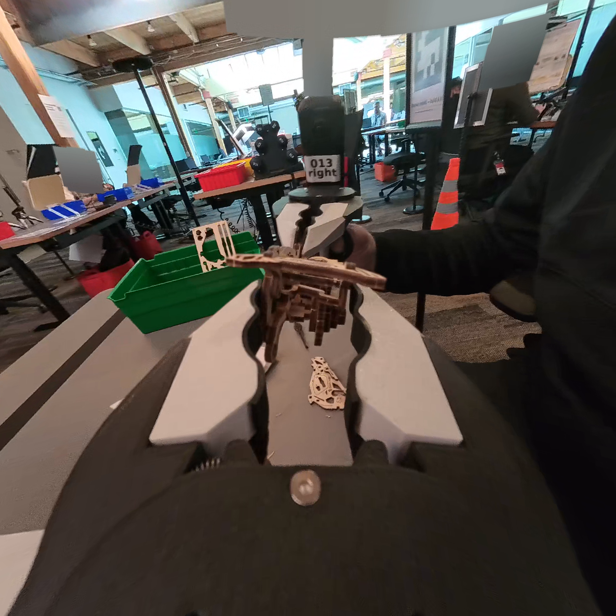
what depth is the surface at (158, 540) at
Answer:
4.3 centimeters
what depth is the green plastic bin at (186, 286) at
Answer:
49.8 centimeters
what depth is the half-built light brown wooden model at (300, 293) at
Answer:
11.9 centimeters
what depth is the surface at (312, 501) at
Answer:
4.9 centimeters
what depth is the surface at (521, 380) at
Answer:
30.0 centimeters
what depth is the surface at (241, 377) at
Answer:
7.7 centimeters
